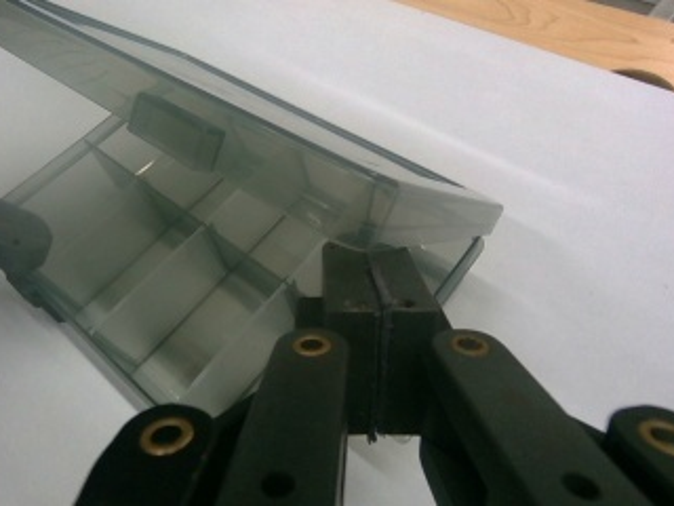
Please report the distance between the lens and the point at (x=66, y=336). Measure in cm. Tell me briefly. Around 22.0cm.
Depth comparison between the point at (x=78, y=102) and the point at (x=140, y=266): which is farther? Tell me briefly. That's the point at (x=78, y=102).
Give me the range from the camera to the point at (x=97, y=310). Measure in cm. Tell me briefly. 22.4cm from the camera.
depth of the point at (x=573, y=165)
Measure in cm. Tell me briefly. Estimated at 25.0cm.
